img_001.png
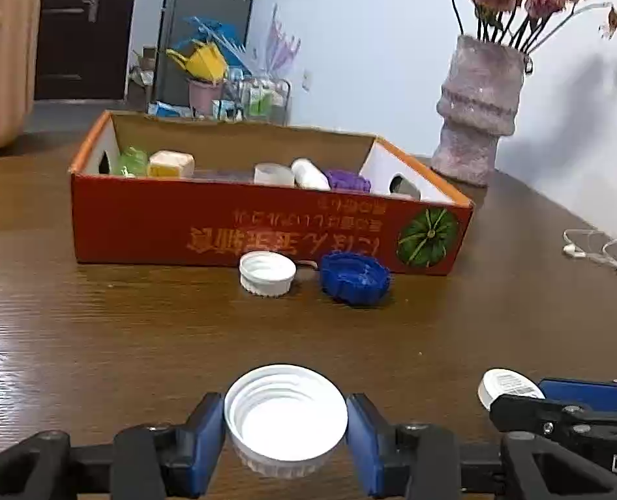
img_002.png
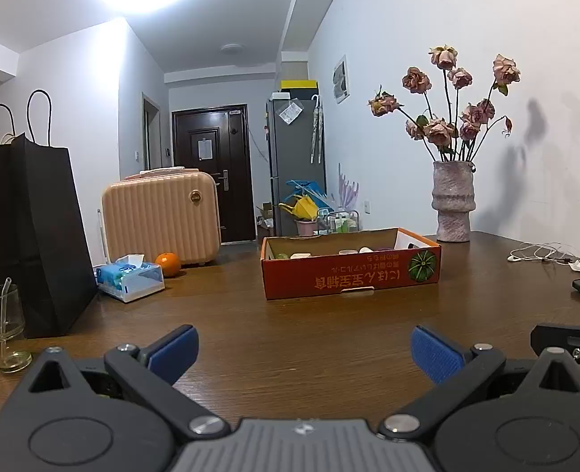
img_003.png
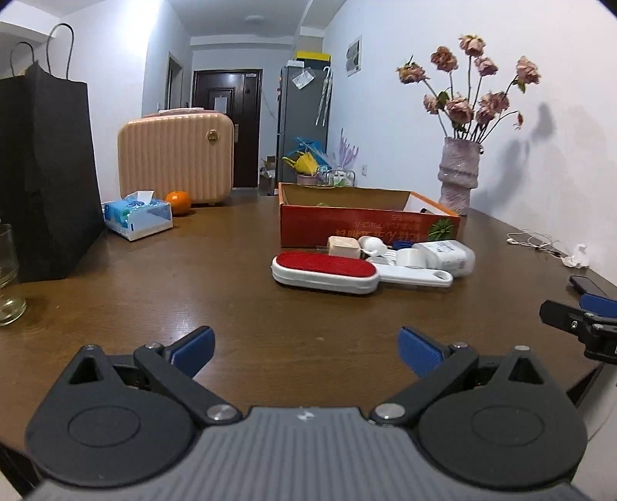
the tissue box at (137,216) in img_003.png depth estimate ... 45 centimeters
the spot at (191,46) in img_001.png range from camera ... 270 centimeters
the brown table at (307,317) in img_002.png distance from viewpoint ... 49 centimeters
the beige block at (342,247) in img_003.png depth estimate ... 39 centimeters
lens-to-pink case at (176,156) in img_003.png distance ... 62 centimeters
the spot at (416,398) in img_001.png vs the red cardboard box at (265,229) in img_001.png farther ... The red cardboard box at (265,229) in img_001.png
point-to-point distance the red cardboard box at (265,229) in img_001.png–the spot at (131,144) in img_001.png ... 25 centimeters
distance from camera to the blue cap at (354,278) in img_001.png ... 38 centimeters
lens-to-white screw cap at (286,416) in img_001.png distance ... 15 centimeters
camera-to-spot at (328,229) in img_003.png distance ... 46 centimeters
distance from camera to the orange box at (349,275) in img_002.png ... 57 centimeters
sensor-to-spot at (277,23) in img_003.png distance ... 312 centimeters
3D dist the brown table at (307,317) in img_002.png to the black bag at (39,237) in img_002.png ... 44 centimeters
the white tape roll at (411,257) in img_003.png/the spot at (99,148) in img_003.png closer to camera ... The white tape roll at (411,257) in img_003.png
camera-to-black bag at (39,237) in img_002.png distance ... 41 centimeters
